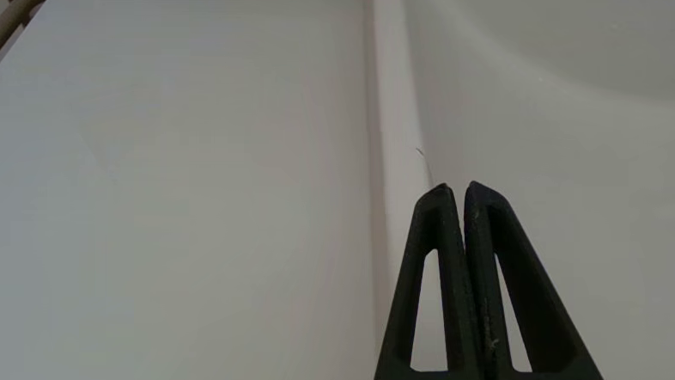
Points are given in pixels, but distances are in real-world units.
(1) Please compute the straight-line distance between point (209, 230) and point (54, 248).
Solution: 2.8 in.
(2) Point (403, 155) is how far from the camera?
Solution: 7.9 in.
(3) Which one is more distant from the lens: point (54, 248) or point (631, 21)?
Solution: Point (631, 21).
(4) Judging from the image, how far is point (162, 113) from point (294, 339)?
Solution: 6.8 in.
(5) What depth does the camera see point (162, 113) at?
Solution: 13.4 in.
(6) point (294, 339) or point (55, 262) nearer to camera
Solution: Point (294, 339).
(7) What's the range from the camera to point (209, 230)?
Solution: 10.9 in.
